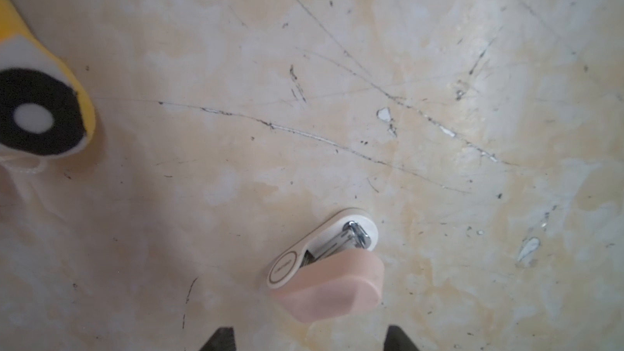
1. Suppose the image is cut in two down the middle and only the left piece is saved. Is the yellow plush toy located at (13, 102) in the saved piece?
yes
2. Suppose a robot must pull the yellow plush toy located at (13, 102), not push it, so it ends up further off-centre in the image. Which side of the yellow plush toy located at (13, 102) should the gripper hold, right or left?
left
